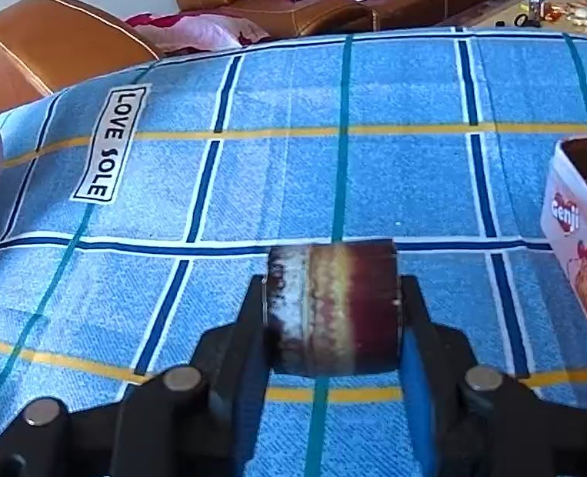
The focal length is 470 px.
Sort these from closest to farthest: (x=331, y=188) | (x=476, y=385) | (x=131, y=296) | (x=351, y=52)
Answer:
(x=476, y=385) < (x=131, y=296) < (x=331, y=188) < (x=351, y=52)

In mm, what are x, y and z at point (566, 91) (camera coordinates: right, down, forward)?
(171, -88, 248)

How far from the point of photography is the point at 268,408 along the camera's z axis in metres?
0.17

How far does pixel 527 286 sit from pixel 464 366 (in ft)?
0.44

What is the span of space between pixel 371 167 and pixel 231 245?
0.290 feet

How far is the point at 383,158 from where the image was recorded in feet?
0.85

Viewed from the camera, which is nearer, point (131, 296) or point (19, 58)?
point (131, 296)

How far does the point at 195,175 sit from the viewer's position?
27.7 cm

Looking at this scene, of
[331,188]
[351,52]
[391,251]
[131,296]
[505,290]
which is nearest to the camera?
[391,251]

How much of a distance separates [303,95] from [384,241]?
20.1 centimetres

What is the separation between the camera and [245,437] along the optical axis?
0.267 ft

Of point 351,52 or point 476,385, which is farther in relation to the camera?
point 351,52

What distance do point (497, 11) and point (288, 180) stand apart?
1.69 meters

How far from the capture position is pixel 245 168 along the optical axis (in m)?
0.27

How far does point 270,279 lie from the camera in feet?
0.34

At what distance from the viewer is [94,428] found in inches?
2.98

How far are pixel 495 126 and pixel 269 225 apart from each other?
0.469 ft

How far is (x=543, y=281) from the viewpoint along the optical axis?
0.20 m

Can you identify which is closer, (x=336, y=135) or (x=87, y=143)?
(x=336, y=135)

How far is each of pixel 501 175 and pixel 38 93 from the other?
935mm

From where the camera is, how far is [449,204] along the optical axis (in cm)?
24.0

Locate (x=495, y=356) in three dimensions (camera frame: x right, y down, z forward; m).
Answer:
(0.079, 0.049, 0.172)

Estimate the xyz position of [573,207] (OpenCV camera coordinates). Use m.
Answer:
(0.122, -0.010, 0.179)
